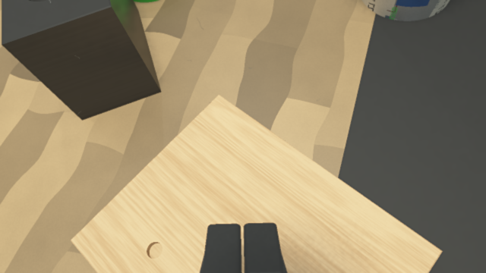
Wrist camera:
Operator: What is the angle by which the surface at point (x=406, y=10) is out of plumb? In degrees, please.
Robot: 7
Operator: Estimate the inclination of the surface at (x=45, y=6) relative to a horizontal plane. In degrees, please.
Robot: 0
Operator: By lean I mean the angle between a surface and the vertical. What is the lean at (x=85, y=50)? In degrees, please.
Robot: 0
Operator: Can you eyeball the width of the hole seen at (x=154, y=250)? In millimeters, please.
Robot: 7
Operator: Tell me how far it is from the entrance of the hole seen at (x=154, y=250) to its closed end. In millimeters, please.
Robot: 3
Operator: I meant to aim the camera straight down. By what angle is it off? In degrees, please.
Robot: 28
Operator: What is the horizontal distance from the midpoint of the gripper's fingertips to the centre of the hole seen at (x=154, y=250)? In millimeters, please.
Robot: 47
